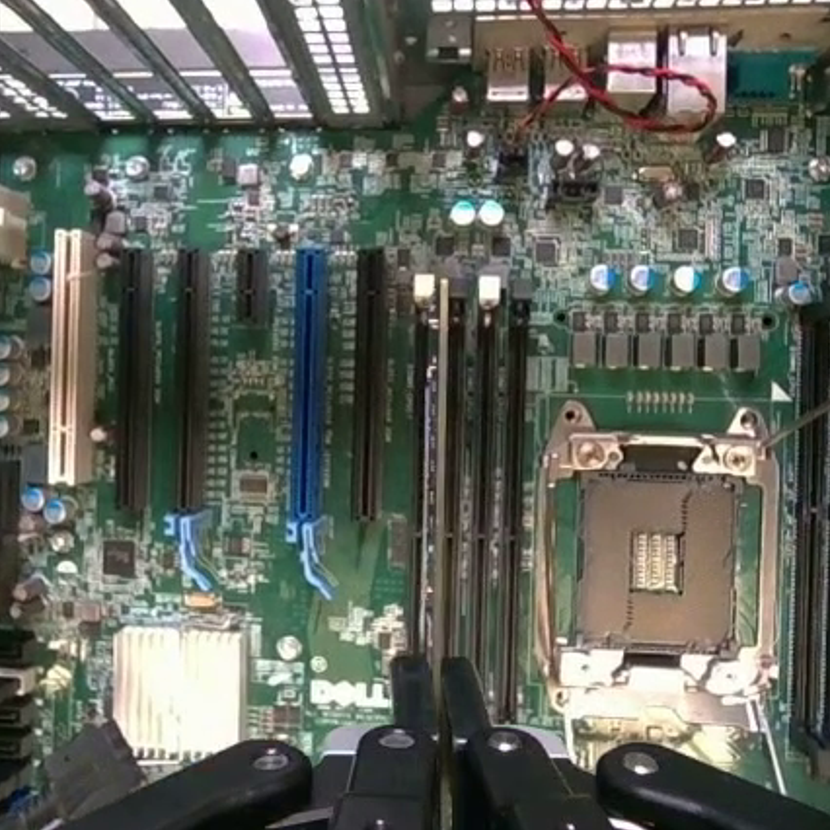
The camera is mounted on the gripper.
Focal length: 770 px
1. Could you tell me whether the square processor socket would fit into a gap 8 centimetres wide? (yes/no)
yes
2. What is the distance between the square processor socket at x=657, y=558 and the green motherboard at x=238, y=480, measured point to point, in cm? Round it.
14 centimetres
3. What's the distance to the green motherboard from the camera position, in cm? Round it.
27 centimetres
